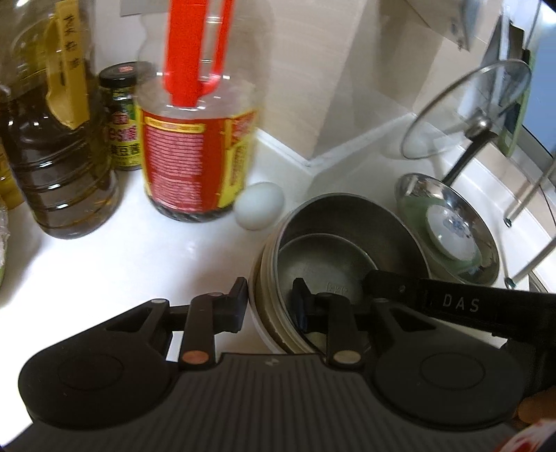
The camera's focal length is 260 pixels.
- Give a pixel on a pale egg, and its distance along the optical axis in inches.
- 259,205, 9.6 inches
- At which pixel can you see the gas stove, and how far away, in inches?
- I can't find the gas stove in this picture.
